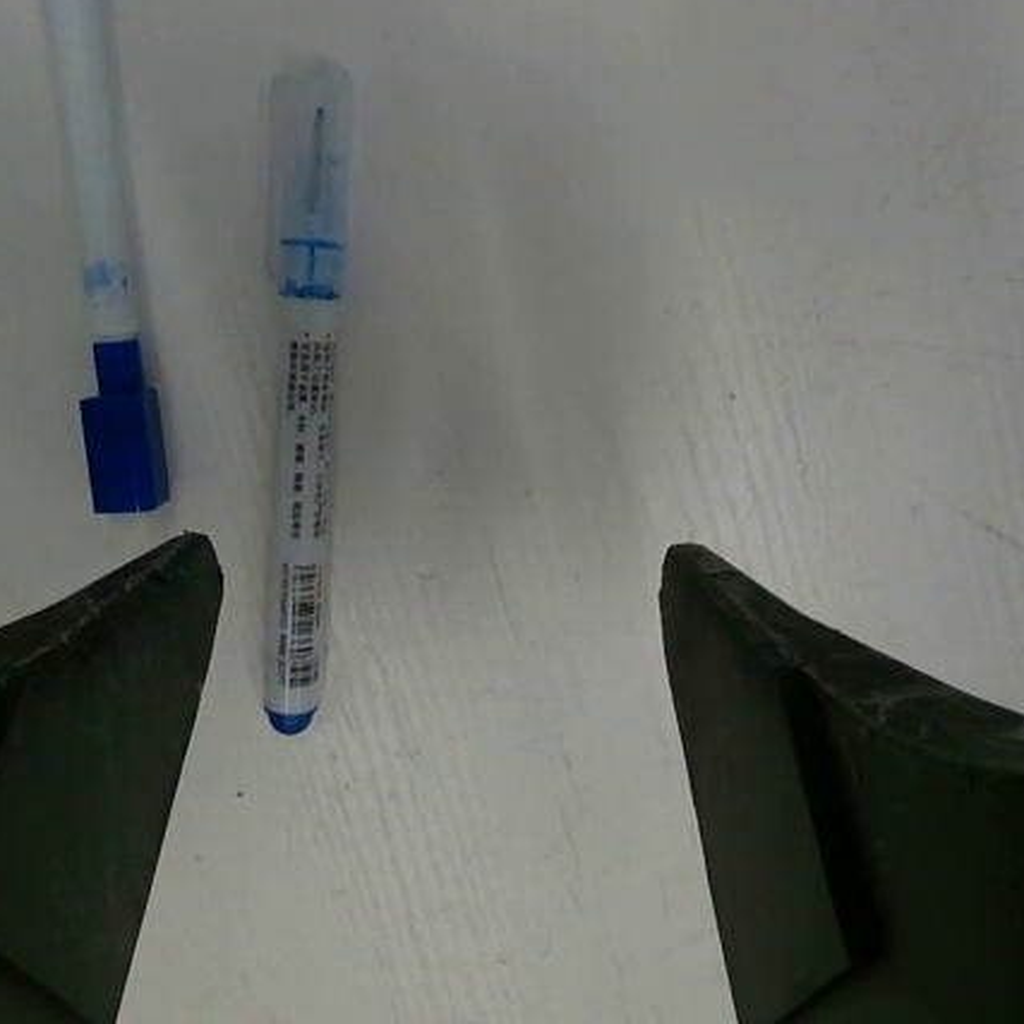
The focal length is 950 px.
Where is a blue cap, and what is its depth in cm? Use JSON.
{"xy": [121, 418], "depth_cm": 18.4}
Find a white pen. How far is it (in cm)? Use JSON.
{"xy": [312, 99], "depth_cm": 17.9}
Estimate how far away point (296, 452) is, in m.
0.190
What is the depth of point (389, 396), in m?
0.192
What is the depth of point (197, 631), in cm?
14.4
